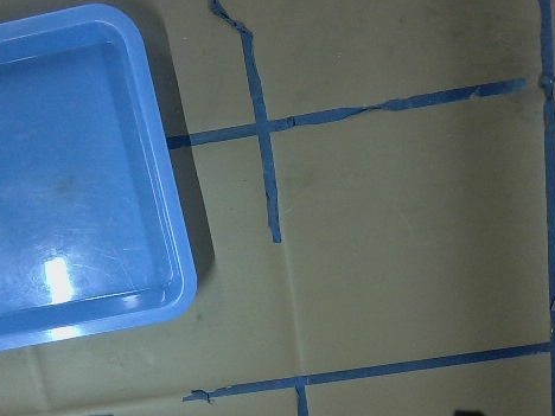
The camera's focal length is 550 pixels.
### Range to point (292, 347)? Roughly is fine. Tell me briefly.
51 centimetres.

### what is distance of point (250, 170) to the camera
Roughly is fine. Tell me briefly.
Depth: 47 centimetres.

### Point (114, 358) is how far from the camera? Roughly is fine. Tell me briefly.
Approximately 51 centimetres.

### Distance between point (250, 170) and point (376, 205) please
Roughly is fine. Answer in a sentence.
It's about 11 centimetres.

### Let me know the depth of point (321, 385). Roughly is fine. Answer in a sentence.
The camera is 52 centimetres from point (321, 385).

